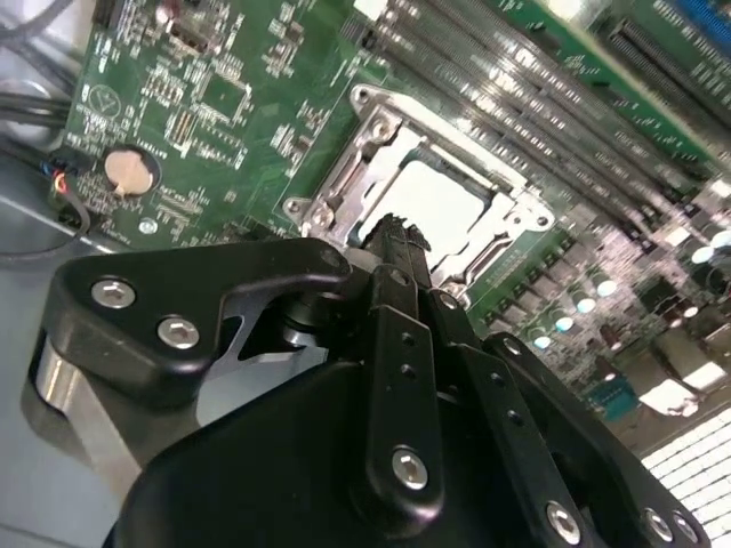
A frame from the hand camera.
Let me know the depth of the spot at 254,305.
92 mm
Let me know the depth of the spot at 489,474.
74 mm
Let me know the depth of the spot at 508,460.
72 mm
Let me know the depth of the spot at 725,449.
198 mm
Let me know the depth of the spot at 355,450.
66 mm
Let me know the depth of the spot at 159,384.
65 mm
